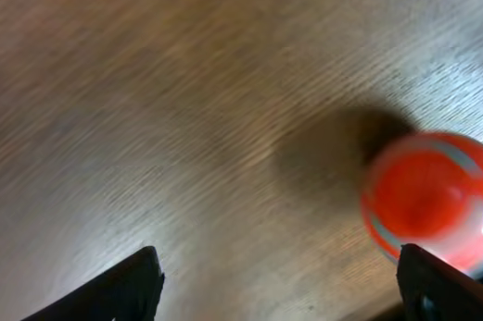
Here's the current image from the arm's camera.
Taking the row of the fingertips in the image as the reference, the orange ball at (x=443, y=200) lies above it.
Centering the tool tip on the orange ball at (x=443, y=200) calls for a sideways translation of 57 millimeters to the right.
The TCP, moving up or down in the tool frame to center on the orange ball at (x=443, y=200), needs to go 12 millimeters up.
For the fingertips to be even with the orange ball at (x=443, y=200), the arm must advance 17 millimeters.
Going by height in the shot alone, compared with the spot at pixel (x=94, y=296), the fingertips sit higher.
